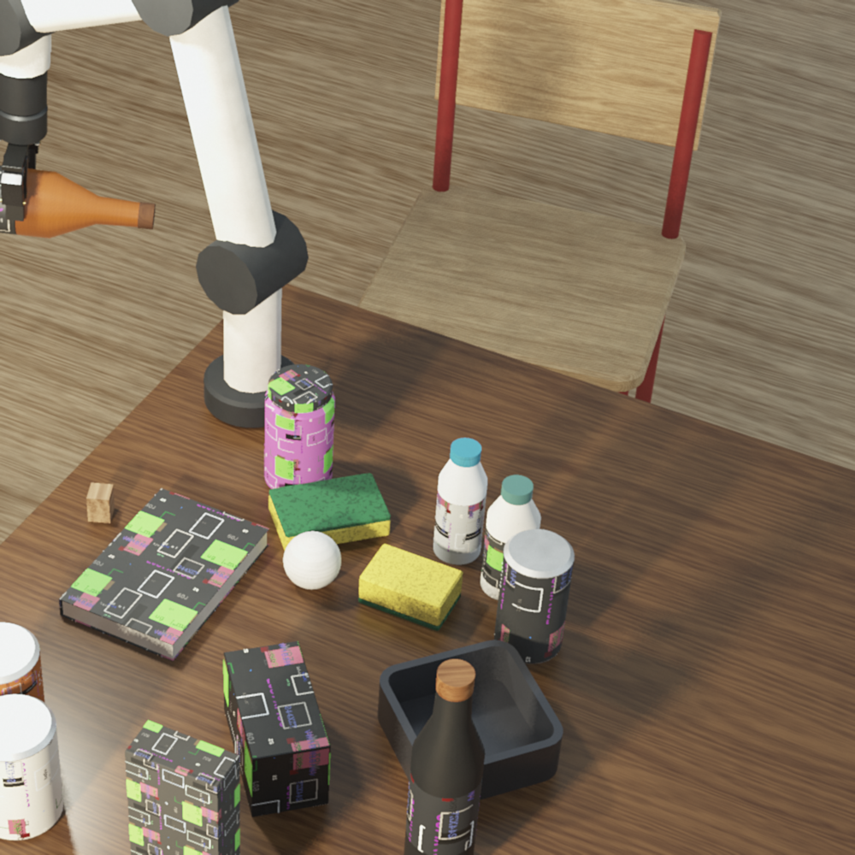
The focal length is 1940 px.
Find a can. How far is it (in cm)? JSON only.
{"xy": [534, 593], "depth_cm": 179.5}
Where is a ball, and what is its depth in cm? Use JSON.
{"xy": [312, 560], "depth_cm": 188.4}
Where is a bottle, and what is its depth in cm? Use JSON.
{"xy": [461, 504], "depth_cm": 191.0}
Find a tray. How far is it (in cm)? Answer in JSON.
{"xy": [498, 714], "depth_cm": 180.3}
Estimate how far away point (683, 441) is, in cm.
213.5
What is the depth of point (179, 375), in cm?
217.3
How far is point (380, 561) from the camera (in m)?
1.91
